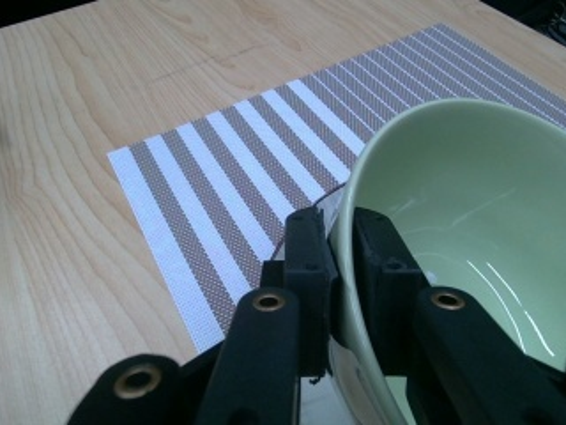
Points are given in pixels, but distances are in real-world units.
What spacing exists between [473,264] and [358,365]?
11.6 centimetres

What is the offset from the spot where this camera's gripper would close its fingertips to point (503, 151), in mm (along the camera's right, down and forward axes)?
(71, -30, 34)

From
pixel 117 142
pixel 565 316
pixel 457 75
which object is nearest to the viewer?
pixel 565 316

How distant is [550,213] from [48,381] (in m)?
0.232

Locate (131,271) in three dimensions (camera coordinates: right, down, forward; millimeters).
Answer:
(-82, 32, 213)

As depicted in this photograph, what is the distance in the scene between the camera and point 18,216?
239 mm

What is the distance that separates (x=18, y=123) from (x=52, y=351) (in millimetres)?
183

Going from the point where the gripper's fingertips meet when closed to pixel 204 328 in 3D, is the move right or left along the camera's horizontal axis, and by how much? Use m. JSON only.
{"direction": "left", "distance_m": 0.054}

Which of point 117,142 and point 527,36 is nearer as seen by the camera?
point 117,142

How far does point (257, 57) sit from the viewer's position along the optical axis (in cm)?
32.5

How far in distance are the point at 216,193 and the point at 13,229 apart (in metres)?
0.120

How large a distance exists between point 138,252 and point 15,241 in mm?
74

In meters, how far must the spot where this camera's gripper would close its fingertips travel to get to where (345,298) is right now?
0.036

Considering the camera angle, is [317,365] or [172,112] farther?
[172,112]

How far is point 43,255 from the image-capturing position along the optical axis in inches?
8.76

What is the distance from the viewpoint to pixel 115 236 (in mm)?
227

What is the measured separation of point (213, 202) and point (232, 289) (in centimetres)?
6.0

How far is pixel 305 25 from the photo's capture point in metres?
0.350

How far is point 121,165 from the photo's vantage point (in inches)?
10.19

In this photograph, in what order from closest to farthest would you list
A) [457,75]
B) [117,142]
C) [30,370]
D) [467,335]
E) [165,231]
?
[467,335], [30,370], [165,231], [117,142], [457,75]

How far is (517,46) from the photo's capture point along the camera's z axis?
1.052ft

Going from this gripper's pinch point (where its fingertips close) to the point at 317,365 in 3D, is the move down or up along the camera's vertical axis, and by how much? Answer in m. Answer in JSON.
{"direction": "down", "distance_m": 0.023}

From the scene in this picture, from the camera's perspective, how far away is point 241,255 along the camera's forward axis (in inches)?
8.48

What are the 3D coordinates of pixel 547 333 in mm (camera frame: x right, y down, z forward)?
(107, 49, 149)

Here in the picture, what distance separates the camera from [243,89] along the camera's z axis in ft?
0.986

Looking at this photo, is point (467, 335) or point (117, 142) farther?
point (117, 142)

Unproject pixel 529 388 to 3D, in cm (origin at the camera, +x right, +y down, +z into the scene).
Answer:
(3.2, 2.3, 4.7)
